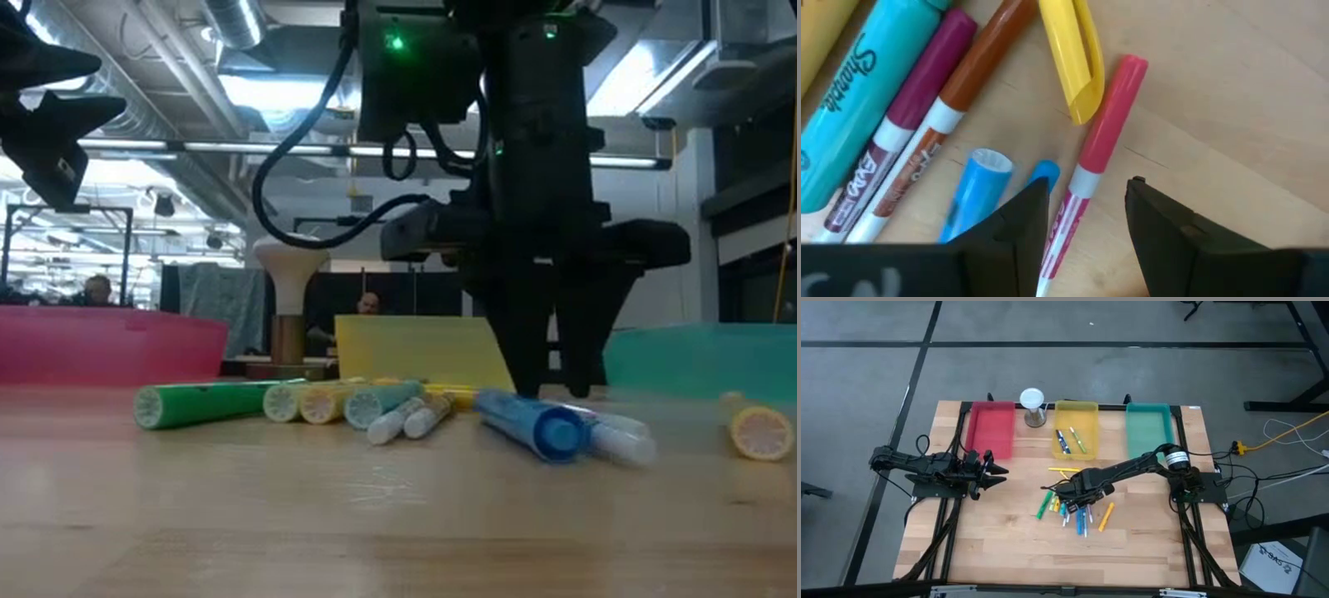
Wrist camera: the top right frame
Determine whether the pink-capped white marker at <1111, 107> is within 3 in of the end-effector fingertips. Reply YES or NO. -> YES.
